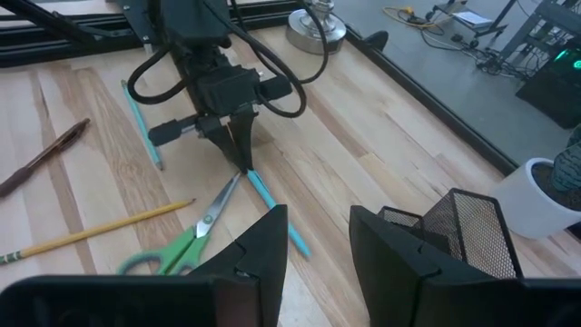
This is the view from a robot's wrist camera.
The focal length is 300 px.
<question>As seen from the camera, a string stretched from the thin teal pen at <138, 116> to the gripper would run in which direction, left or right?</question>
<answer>Right</answer>
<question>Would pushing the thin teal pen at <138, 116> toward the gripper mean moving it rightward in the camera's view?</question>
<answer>Yes</answer>
